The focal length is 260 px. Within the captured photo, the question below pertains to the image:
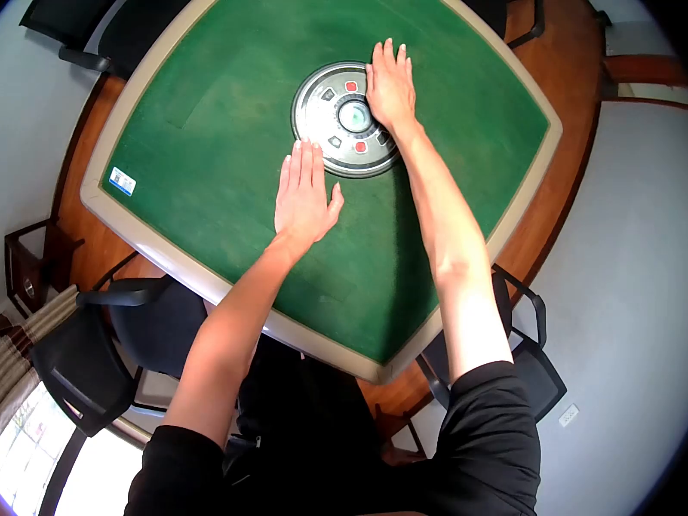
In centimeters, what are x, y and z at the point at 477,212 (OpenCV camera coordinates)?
(30.0, -10.0, 53.1)

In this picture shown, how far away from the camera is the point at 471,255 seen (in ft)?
0.98

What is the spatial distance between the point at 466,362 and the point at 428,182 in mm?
241

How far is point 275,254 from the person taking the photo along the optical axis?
0.40 meters

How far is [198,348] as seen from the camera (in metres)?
0.26

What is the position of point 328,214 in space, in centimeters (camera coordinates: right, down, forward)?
(-2.8, -7.7, 45.6)

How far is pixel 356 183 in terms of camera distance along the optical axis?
0.47 metres

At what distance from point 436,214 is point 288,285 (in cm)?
31.6

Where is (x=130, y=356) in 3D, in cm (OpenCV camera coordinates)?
(-94.0, 45.0, 82.7)

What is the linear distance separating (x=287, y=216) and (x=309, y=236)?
0.05 metres

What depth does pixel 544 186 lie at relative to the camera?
4.177 feet

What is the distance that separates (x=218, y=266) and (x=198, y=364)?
269 millimetres

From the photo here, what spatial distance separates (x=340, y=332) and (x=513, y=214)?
497 mm

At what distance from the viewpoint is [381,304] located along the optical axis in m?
0.56

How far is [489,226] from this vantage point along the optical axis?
0.54 meters

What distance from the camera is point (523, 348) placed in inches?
39.36

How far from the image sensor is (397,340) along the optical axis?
604 millimetres
